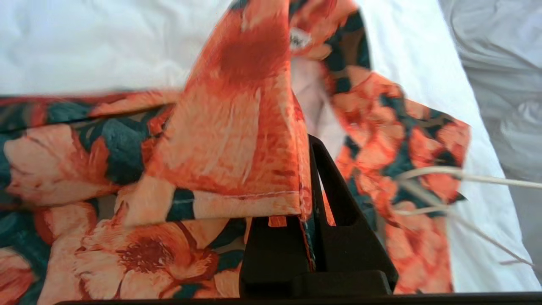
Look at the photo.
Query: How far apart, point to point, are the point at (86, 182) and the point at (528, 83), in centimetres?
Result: 108.2 centimetres.
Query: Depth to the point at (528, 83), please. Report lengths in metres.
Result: 0.788 metres.
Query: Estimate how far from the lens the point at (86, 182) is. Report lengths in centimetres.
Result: 20.7 centimetres.
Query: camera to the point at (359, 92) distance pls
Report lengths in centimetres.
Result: 34.9 centimetres.
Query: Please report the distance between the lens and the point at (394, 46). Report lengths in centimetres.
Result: 45.2 centimetres.
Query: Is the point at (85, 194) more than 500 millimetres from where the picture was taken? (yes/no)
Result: No.
